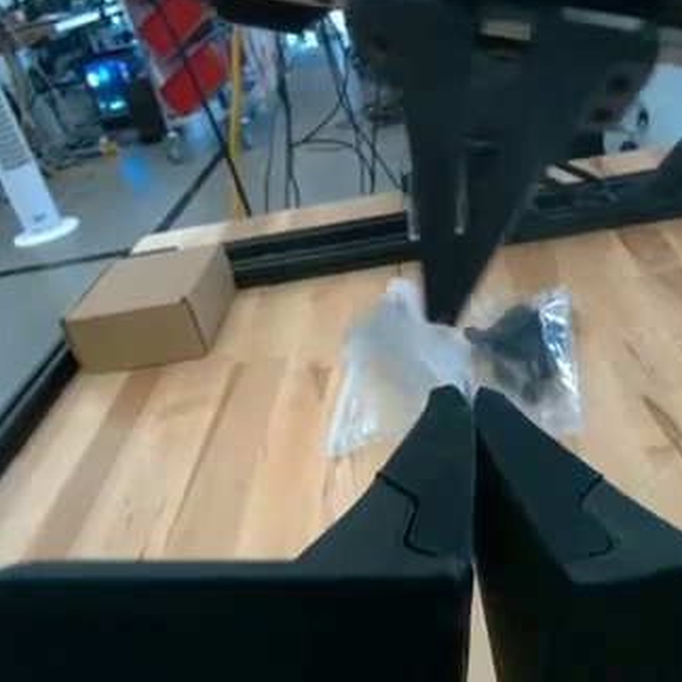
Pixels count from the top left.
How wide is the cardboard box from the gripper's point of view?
approx. 13.4 centimeters

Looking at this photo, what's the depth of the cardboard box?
approx. 52.2 centimeters

